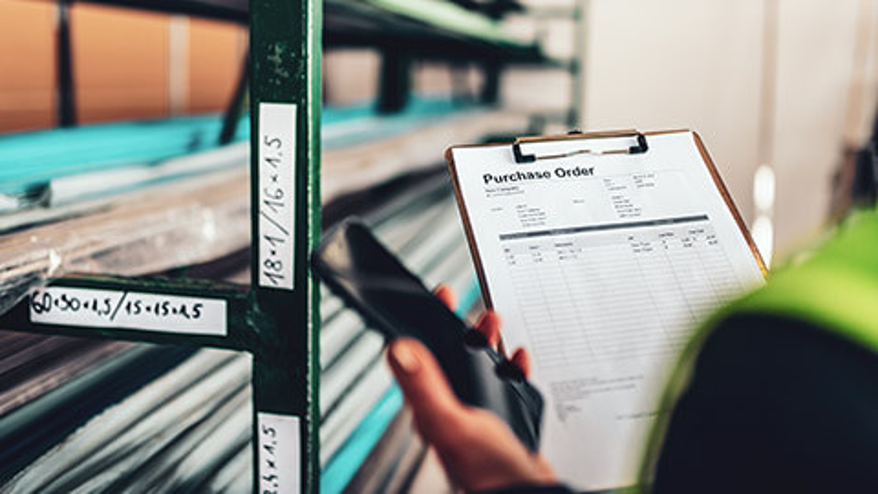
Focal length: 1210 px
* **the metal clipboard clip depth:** 94 cm.
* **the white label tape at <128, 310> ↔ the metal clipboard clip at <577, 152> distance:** 39 cm.
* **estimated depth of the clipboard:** 95 cm.
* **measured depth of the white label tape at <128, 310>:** 100 cm.
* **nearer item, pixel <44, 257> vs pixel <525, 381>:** Pixel <525, 381>.
